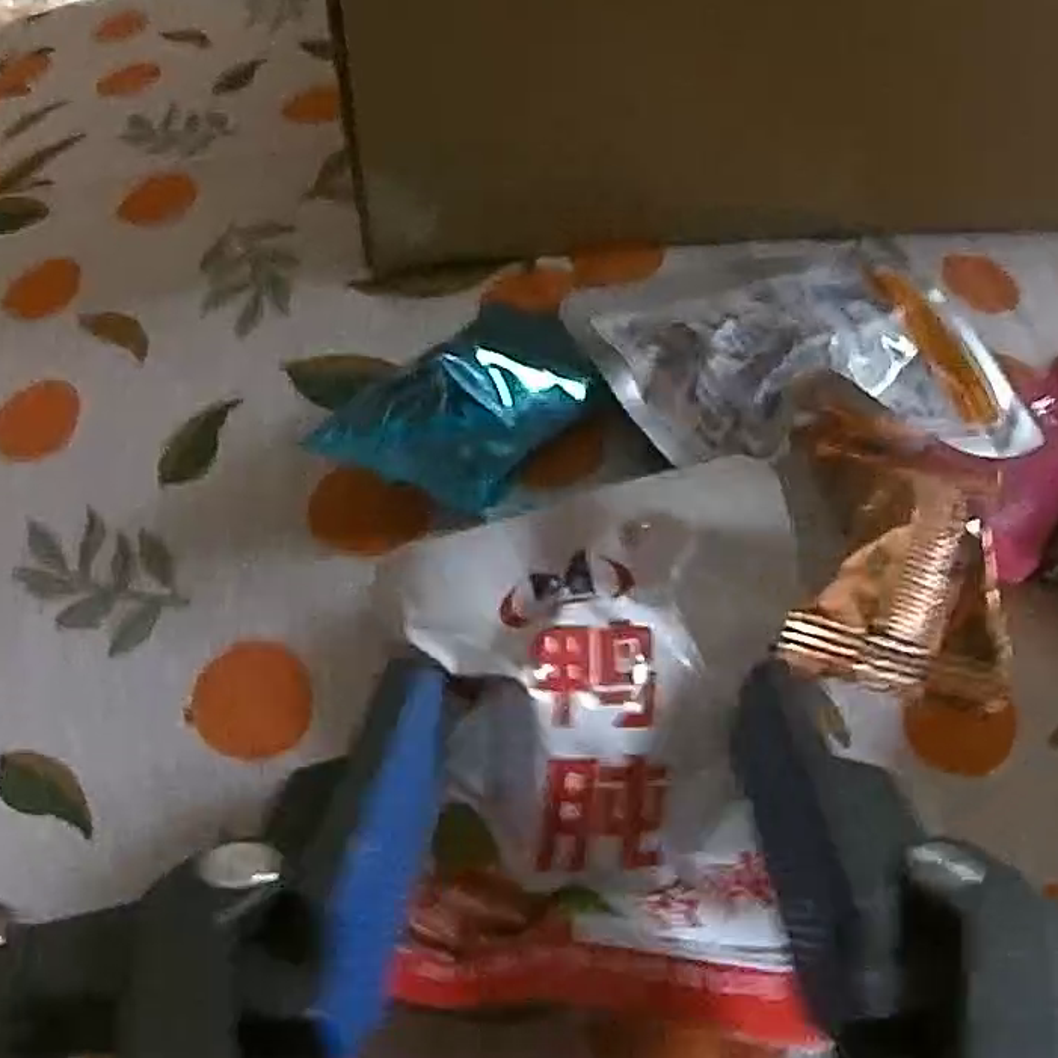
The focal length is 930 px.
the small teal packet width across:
24 mm
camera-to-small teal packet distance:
142 mm
